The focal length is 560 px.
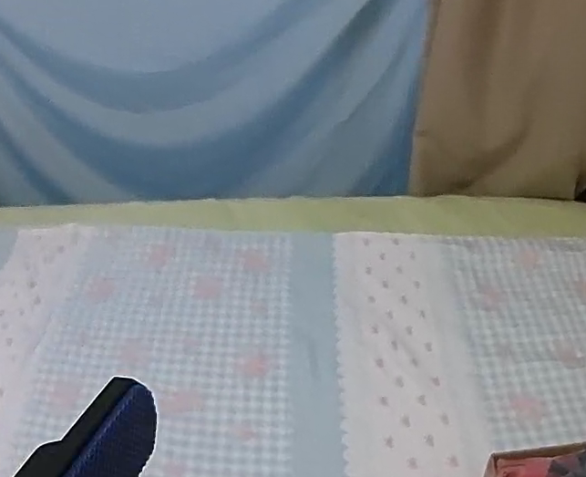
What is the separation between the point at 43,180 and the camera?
1.206 metres

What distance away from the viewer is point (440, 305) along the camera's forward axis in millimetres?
817

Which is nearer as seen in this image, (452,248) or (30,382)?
(30,382)

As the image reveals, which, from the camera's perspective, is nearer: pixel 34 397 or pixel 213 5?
pixel 34 397

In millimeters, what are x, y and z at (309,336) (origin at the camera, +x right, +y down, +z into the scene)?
(21, 136, 782)

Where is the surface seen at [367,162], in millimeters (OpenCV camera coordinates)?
(156, -160, 1176)

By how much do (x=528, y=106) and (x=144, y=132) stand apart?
0.761m

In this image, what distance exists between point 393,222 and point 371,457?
0.491 m

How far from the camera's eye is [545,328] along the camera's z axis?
2.495 ft

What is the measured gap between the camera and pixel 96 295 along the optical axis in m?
0.867

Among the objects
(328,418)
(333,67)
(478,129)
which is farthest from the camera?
(333,67)

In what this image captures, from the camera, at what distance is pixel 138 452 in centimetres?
9.7

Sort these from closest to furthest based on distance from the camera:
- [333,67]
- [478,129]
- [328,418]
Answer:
[328,418] < [478,129] < [333,67]

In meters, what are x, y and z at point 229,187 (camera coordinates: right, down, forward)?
(-0.139, -0.110, 1.211)

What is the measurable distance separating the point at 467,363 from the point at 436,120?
0.434m

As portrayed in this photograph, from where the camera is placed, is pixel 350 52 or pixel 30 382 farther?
pixel 350 52

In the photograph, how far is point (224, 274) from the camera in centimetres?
89.8

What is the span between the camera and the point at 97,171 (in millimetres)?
1191

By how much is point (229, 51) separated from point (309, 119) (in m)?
0.216

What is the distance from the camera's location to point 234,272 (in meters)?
0.906

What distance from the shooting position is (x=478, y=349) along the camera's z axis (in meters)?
0.739

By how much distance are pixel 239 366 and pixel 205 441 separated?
12.8 centimetres

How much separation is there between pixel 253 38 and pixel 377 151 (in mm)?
350
